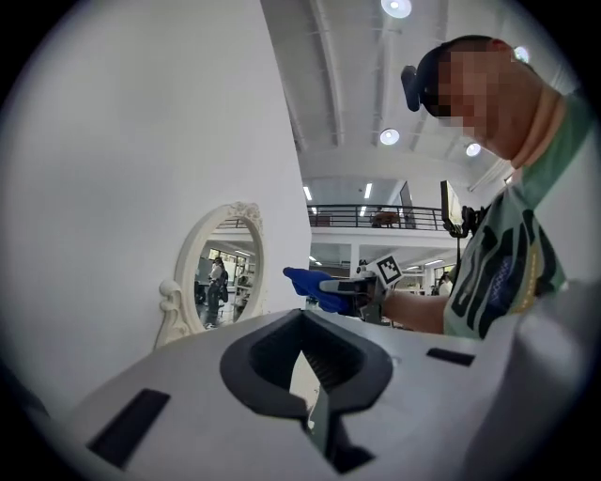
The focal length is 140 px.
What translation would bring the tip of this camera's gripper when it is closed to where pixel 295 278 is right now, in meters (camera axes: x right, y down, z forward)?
(-0.018, 0.037, 0.214)

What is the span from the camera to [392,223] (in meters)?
4.263

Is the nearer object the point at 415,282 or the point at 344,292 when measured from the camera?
the point at 344,292

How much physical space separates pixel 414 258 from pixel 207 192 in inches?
260.42

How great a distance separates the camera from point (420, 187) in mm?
4406

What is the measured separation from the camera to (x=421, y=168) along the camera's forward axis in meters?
4.324

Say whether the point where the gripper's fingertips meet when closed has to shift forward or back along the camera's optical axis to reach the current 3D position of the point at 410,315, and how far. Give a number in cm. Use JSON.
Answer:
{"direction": "forward", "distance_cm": 15.6}

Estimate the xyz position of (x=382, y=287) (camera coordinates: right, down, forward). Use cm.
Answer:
(17.6, 10.3, 26.8)

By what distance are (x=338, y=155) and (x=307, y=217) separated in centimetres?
421.0

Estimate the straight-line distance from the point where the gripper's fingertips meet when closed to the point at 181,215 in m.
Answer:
0.512

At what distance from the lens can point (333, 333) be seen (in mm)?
73

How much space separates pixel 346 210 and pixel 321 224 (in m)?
0.958

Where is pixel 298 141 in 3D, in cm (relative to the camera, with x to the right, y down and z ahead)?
(-6.0, -368.1, 469.1)

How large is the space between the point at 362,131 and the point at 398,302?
227.52 inches

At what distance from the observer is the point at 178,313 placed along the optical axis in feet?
1.109

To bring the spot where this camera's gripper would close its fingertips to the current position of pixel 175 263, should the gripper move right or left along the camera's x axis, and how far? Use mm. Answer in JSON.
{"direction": "left", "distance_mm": 414}

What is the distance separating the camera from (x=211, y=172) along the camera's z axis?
495 millimetres

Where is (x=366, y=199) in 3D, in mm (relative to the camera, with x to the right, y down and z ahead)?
(3155, -1892, 6203)

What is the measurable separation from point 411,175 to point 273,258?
21.080 ft

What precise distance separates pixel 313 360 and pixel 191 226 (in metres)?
0.542

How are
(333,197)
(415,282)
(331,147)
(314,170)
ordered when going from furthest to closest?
(333,197) → (314,170) → (331,147) → (415,282)

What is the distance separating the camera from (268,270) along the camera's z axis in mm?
880

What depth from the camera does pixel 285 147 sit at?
3.913 ft

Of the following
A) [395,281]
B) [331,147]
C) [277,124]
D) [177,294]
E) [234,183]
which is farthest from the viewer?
[331,147]

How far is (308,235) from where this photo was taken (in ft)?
7.252

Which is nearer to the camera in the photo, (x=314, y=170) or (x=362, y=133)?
(x=362, y=133)

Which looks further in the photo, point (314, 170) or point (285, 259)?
point (314, 170)
